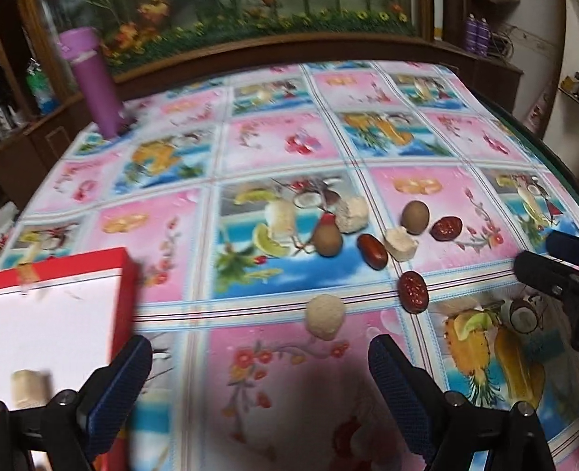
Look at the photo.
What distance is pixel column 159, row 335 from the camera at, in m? Close to 0.17 m.
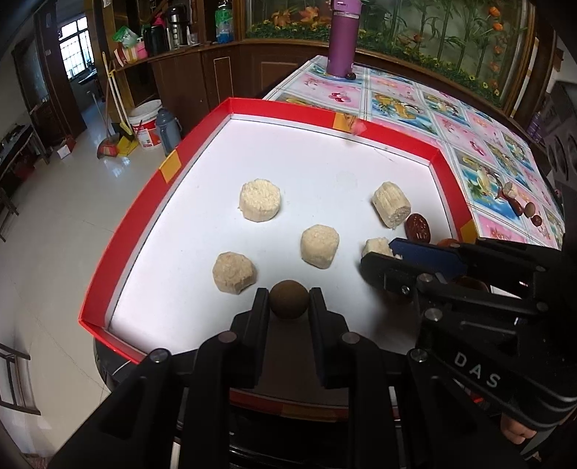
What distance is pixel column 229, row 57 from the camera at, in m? Close to 1.03 m.
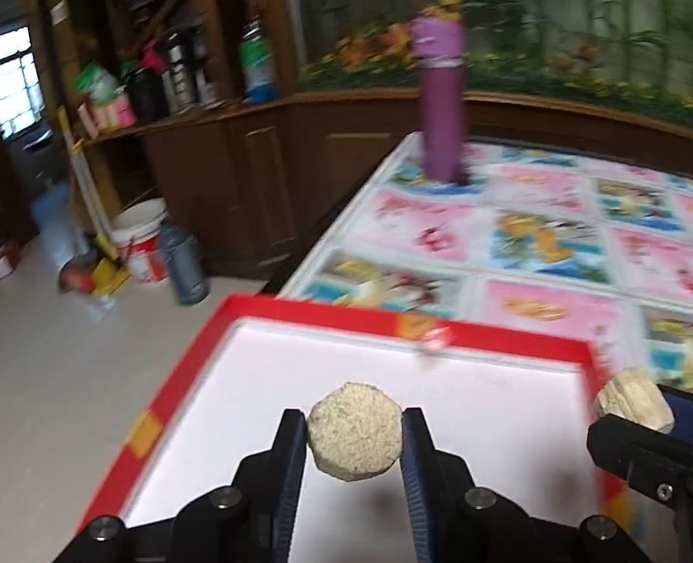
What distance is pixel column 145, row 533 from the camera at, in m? Close to 0.07 m.
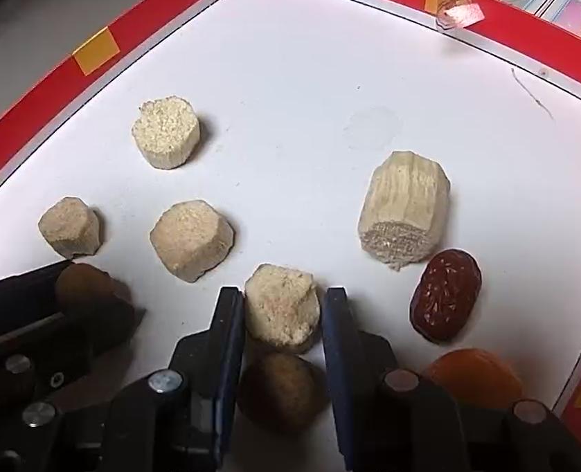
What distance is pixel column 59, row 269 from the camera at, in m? Close to 0.13 m.
